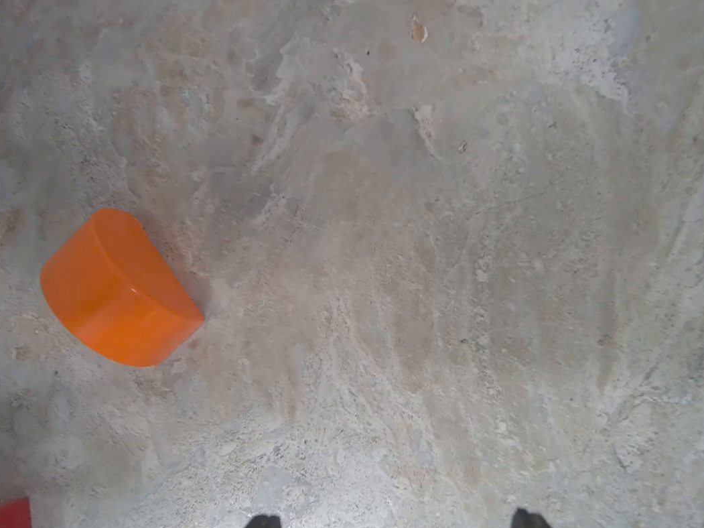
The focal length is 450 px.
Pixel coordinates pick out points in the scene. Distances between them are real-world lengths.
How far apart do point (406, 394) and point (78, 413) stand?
16.1 centimetres

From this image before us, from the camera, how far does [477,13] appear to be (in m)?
0.20

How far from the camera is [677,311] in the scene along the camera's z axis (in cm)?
16.8

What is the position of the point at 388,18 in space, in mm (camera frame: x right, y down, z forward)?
(17, -104, 208)

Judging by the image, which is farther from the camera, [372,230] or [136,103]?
[136,103]

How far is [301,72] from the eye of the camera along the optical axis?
0.22 meters

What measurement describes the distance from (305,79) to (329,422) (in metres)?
0.15

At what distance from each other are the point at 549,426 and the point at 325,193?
0.441ft

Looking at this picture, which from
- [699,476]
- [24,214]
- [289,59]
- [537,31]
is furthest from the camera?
[24,214]

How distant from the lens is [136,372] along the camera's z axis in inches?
8.86

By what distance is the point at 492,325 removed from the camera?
0.609ft

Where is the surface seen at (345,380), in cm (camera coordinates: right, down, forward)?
(-0.2, 4.9, 19.9)

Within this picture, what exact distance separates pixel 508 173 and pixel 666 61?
3.02 inches

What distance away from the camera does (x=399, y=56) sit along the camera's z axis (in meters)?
0.20

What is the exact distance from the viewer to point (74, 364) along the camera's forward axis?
0.767ft

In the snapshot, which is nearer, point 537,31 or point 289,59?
point 537,31

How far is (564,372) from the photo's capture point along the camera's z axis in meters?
0.18

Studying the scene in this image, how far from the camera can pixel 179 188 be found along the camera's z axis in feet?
0.75

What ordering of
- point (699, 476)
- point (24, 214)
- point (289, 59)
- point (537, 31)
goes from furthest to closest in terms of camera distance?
point (24, 214) > point (289, 59) > point (537, 31) > point (699, 476)

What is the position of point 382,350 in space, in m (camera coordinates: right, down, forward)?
(0.014, 0.036, 0.197)

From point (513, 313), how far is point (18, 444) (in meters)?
0.25

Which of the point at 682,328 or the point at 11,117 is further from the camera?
the point at 11,117

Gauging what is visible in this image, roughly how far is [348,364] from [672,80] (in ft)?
0.58
